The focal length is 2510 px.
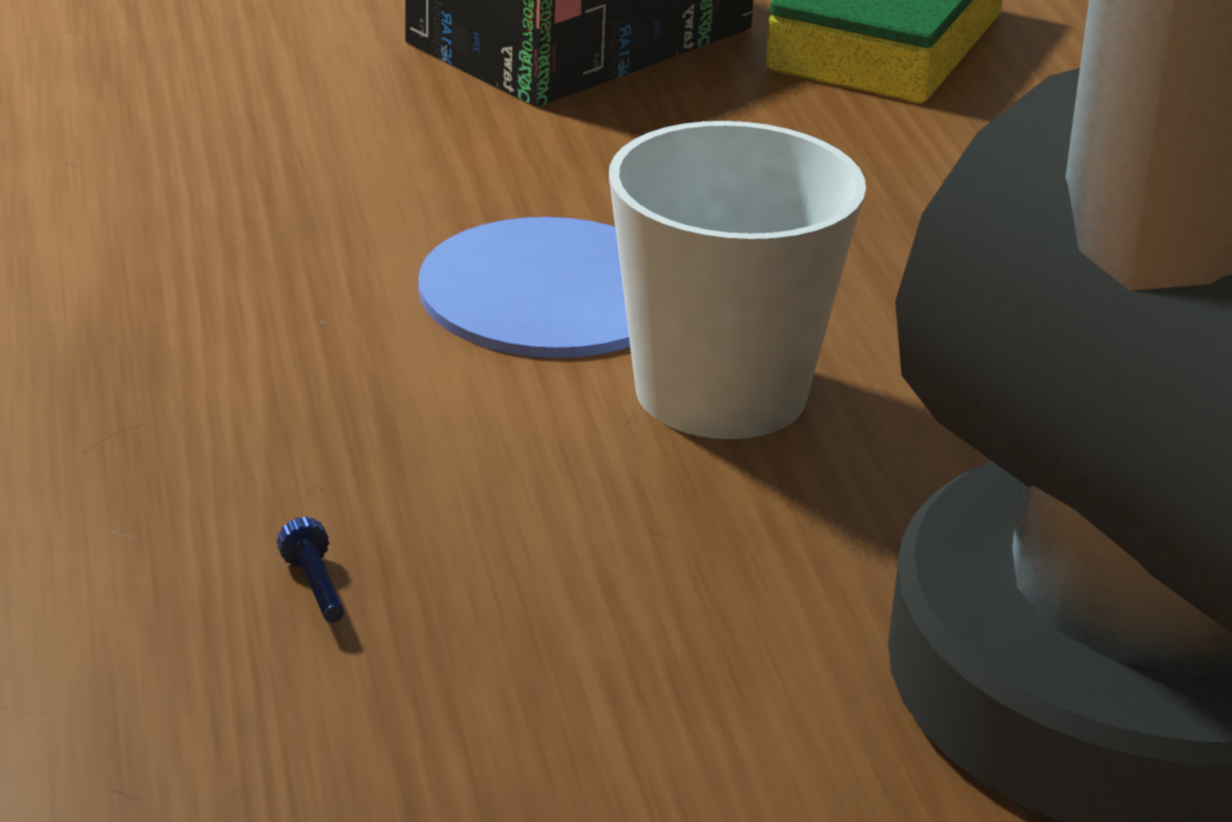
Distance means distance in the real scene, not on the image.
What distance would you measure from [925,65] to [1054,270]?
395 millimetres

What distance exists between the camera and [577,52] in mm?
977

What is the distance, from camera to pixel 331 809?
2.058 ft

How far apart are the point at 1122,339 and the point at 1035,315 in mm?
28

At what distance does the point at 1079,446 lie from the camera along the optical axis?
599 mm

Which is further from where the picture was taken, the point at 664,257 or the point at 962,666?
the point at 664,257

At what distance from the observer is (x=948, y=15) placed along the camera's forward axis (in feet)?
3.254

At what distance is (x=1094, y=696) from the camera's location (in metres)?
0.622

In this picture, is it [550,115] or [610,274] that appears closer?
[610,274]

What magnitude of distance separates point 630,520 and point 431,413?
0.272 feet

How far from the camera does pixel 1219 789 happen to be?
61.1 cm

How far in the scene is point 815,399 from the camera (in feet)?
2.628

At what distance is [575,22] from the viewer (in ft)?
3.180

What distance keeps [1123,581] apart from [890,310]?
0.244 m

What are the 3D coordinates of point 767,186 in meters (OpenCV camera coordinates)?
(0.048, -0.071, 0.797)

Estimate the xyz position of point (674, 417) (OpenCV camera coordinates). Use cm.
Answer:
(1.8, 0.2, 78.0)

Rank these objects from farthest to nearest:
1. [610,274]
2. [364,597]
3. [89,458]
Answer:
[610,274] → [89,458] → [364,597]
